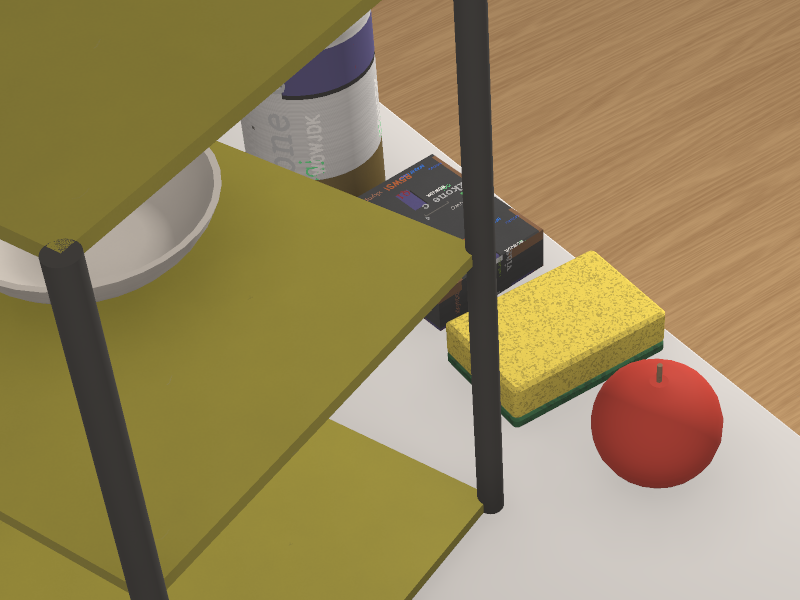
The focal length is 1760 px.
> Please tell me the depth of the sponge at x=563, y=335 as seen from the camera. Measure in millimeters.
866
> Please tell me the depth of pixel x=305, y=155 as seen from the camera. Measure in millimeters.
935
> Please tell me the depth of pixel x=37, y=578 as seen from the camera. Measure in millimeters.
802
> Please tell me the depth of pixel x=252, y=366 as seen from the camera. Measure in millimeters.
674
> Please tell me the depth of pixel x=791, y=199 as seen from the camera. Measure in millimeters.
2339
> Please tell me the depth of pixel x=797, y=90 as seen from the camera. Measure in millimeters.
2513
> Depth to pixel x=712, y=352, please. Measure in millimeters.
2141
